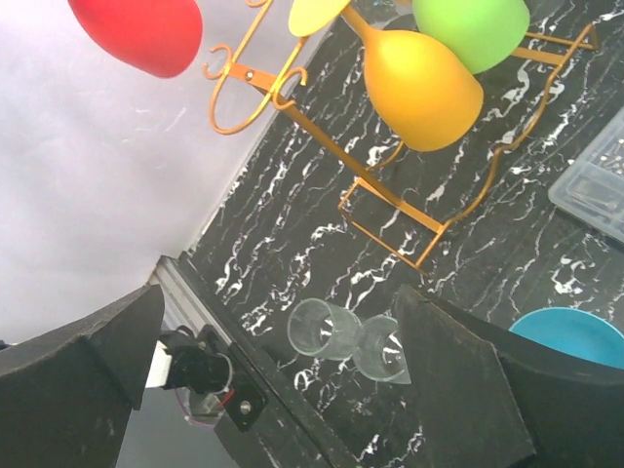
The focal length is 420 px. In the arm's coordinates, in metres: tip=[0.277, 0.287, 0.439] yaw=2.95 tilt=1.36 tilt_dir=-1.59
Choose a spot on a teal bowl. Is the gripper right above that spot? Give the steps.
Teal bowl: pixel (568, 331)
Going straight down, the gripper lands at: (513, 381)
Error right in the picture ≈ 0.072 m
Error up in the picture ≈ 0.020 m
Picture right, in the arm's axes = (cos(yaw), sin(yaw)) = (cos(2.95), sin(2.95)) = (-0.982, 0.190)
Picture up, in the arm's axes = (-sin(yaw), cos(yaw)) = (-0.190, -0.982)
Move = error right × picture right + error up × picture up = 0.072 × (-0.982, 0.190) + 0.020 × (-0.190, -0.982) = (-0.075, -0.006) m
Goal = tip + move = (0.277, 0.287) + (-0.075, -0.006) = (0.202, 0.281) m
Distance to move = √((-0.075)² + (-0.006)²) = 0.075 m
Lined up (within 0.02 m)? 0.075 ≥ 0.02, so no
